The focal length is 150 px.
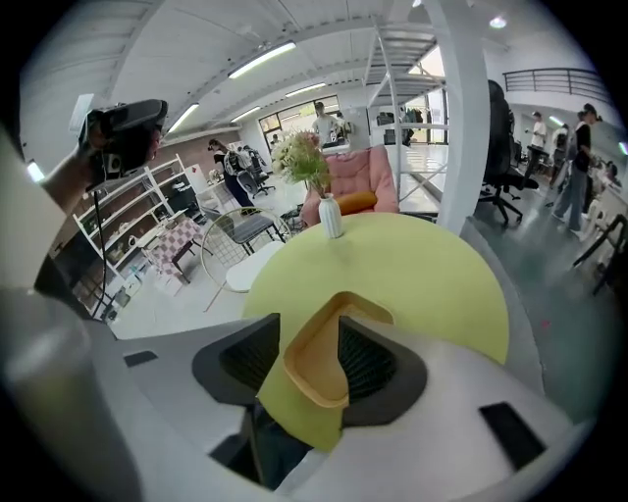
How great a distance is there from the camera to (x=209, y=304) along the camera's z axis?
1236 mm

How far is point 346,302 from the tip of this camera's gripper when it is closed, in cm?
18.2

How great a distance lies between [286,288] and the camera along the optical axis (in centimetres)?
34.4

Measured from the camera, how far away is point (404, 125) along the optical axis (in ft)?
2.903

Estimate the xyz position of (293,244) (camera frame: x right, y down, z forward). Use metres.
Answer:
(-0.054, -0.002, 0.470)

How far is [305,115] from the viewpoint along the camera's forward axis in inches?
157.93

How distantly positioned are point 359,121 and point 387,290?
18.865ft

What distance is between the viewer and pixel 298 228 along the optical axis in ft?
6.354

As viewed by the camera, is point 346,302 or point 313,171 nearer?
point 346,302

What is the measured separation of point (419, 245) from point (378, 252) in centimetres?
11.3

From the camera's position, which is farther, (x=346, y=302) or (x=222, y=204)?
(x=222, y=204)

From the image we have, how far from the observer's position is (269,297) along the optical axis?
1.098ft

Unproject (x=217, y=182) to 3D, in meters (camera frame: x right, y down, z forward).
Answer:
(-1.848, -1.235, 2.515)

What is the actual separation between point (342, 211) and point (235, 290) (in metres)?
0.883

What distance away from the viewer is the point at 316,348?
0.222m

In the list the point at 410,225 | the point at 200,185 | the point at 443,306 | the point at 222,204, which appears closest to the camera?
the point at 443,306

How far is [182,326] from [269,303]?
1.525 metres

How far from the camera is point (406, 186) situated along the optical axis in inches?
70.42

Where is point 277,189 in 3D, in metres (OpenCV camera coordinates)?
(-0.900, -1.489, 3.772)

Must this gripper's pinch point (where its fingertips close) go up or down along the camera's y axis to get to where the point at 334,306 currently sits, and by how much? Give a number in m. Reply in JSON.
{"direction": "down", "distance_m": 0.060}

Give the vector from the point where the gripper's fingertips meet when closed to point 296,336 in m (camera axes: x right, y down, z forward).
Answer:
(-0.015, 0.094, 0.107)

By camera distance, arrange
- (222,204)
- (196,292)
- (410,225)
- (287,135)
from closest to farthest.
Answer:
1. (287,135)
2. (410,225)
3. (196,292)
4. (222,204)

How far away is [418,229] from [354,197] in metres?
0.753

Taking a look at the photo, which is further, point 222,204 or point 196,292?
point 222,204

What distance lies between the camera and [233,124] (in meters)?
4.030

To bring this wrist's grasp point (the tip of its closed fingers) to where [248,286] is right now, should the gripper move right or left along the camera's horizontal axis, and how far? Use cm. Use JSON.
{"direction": "left", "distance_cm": 30.7}

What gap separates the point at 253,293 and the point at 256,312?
0.189ft
